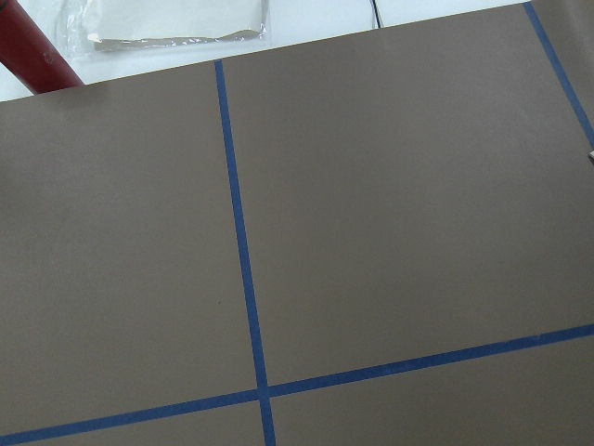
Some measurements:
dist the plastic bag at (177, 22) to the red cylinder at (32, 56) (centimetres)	24.2
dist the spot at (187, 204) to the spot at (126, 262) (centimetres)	9.0
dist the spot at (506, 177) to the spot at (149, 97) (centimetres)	43.0
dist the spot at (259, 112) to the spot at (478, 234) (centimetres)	28.4
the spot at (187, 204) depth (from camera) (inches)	19.1
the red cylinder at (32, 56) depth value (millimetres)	538
